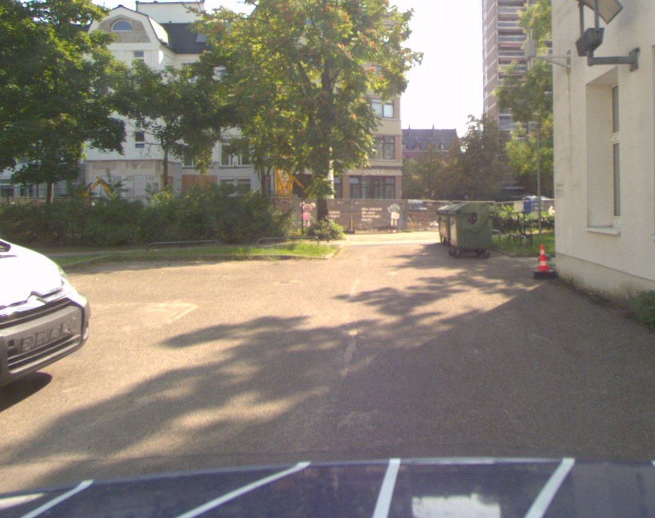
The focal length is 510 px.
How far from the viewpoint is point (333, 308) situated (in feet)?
26.6

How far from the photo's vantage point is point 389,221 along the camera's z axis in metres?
30.4

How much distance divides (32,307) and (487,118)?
60.0 metres

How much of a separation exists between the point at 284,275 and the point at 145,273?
3270mm

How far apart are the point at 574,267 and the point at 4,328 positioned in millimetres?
7417

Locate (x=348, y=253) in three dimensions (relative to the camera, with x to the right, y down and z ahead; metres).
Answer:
(0.86, -0.20, 16.28)

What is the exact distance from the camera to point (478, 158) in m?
63.4

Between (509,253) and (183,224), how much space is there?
1157cm

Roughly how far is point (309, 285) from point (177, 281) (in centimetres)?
288

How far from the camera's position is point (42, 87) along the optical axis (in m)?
22.0

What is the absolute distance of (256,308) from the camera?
837 cm

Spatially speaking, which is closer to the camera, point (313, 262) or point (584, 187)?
point (584, 187)

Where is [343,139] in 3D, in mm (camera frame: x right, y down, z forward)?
(800, -4699, 19824)

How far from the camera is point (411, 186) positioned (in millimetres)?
69218

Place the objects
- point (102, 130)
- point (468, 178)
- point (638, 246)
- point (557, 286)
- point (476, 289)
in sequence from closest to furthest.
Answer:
point (638, 246) → point (557, 286) → point (476, 289) → point (102, 130) → point (468, 178)

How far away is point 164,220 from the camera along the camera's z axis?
1896cm

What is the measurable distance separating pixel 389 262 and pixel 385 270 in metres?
1.51

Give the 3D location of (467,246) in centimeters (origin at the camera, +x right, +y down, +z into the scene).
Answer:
(365, -31, 1267)

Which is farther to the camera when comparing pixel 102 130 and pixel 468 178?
pixel 468 178

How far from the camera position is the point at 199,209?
20.7 metres

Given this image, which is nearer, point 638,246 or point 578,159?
point 638,246

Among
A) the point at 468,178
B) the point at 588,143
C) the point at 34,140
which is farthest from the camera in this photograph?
the point at 468,178

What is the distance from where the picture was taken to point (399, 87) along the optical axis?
21250 millimetres
